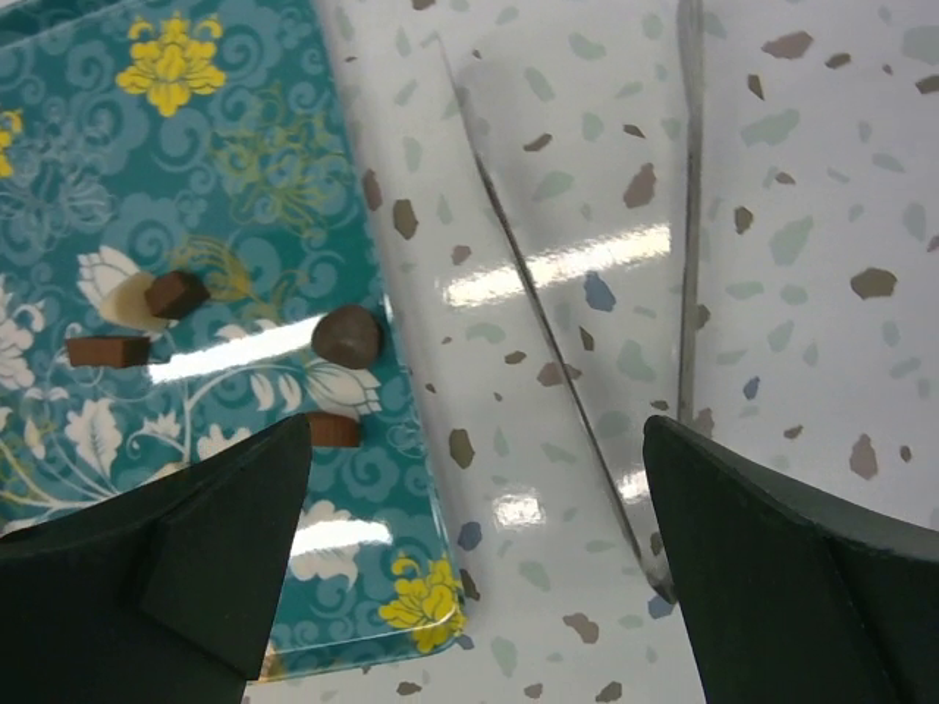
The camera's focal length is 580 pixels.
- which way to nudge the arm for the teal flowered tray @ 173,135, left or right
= left
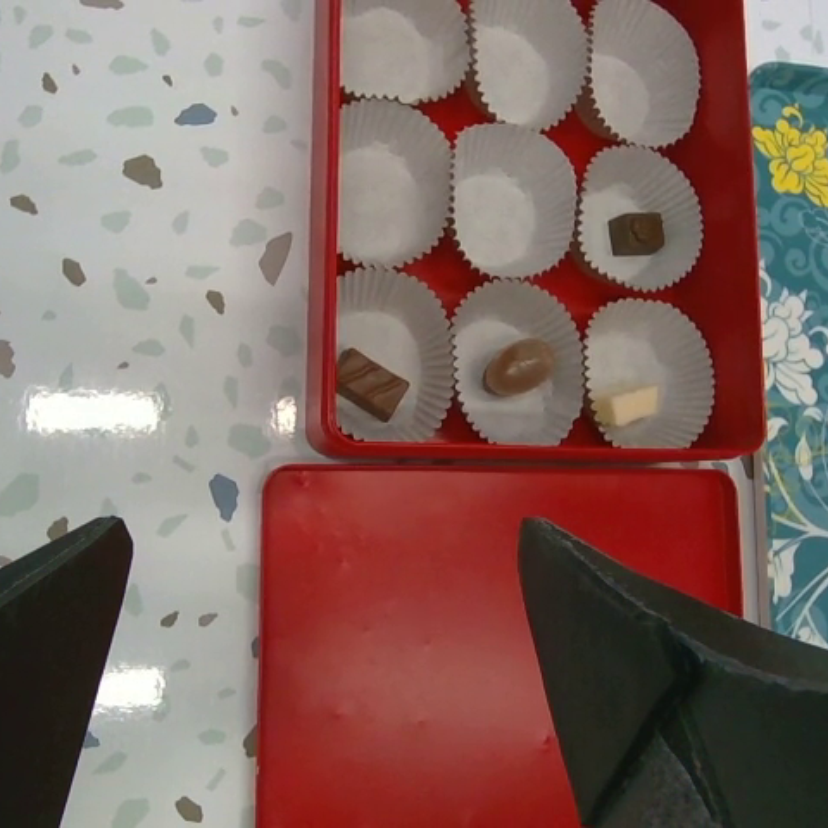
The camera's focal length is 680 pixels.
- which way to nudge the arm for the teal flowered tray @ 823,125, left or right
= right
